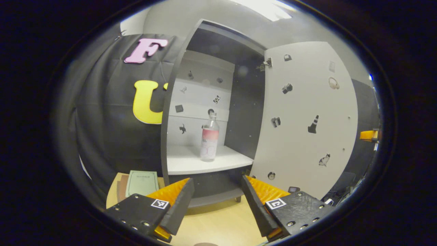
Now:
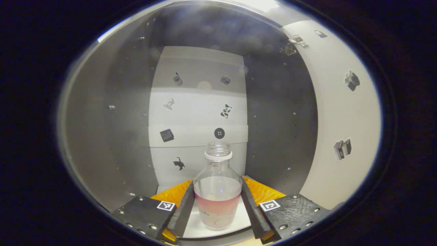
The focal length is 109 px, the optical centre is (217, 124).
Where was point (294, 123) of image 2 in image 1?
[253, 108]
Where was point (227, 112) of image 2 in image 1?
[217, 100]
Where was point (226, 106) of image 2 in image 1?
[217, 96]
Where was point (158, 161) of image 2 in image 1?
[170, 125]
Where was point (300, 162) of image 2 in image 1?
[255, 130]
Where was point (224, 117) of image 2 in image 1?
[215, 103]
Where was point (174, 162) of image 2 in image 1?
[179, 127]
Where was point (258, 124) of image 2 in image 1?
[235, 110]
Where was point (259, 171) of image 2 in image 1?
[233, 139]
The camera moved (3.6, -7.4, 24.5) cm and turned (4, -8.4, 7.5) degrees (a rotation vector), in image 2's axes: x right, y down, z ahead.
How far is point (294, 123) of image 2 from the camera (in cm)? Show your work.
Match in image 1: (253, 108)
Lens distortion: too large to triangulate
Estimated depth ≈ 23.0 cm
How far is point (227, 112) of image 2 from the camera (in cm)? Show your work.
Match in image 1: (217, 100)
Lens distortion: too large to triangulate
Estimated depth ≈ 40.1 cm
